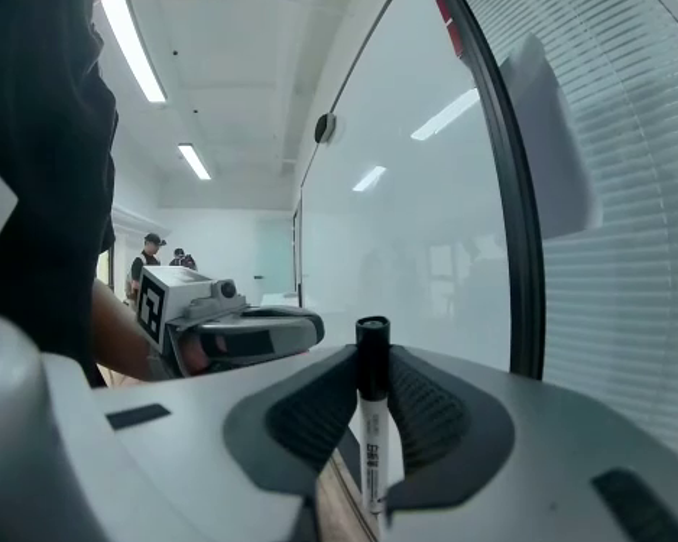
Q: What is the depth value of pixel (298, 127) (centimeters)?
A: 314.2 cm.
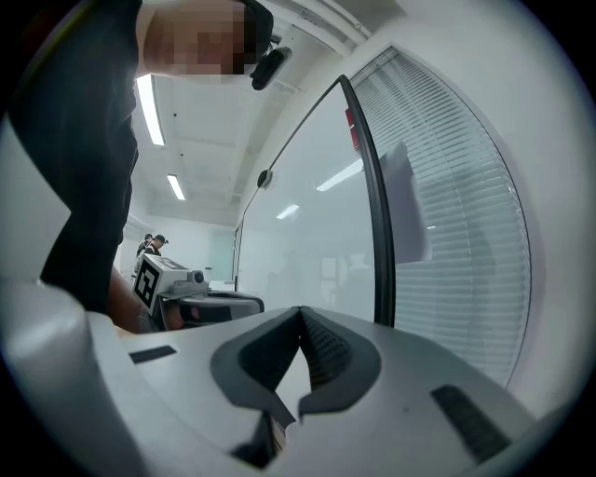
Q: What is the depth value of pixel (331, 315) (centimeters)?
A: 9.3 cm.
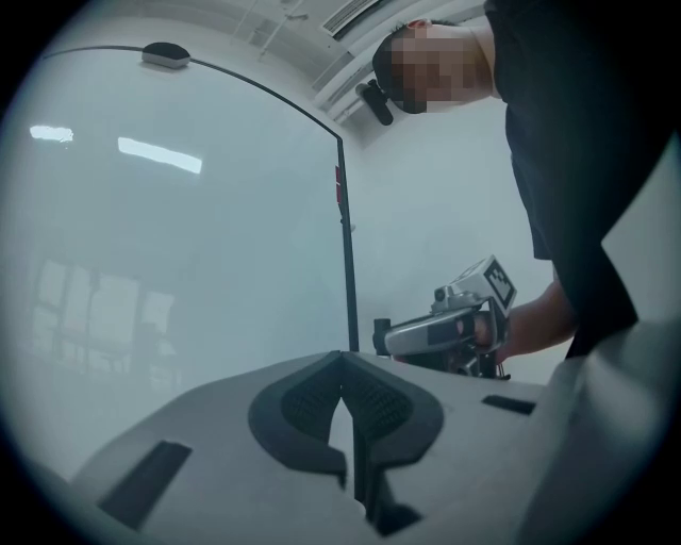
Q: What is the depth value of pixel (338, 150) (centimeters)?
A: 38.3 cm.
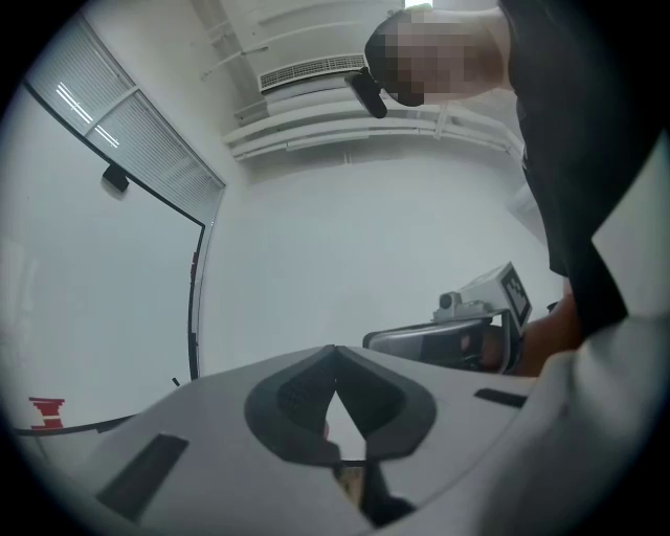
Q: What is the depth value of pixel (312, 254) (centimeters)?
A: 120.6 cm.
